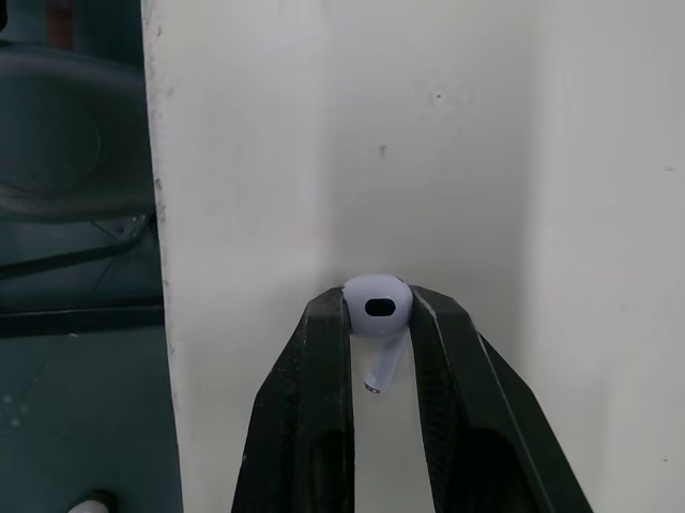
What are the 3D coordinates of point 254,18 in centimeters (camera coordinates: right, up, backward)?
(-2.0, 5.3, -9.1)

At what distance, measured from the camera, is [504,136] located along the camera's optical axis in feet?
0.322

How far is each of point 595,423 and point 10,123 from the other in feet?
0.869

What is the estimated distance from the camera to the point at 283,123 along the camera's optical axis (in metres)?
0.096

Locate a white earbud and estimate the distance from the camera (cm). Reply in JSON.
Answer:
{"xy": [377, 316], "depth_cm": 9.6}

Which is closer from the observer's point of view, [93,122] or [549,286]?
[549,286]

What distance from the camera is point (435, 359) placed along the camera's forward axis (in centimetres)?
7.4

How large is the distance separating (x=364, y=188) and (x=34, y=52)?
0.659ft

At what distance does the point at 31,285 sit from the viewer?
78.9 cm

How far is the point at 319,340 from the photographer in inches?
2.90

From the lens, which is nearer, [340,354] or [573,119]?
[340,354]

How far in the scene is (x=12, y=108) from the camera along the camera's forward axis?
19.3 centimetres

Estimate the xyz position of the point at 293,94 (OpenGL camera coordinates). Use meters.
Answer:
(-0.011, 0.037, -0.095)

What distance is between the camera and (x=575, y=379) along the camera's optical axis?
0.371ft

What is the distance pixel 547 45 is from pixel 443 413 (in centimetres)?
8.4

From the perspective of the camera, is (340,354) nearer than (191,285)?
Yes

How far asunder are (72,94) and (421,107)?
0.641 feet

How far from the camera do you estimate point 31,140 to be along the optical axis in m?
0.201
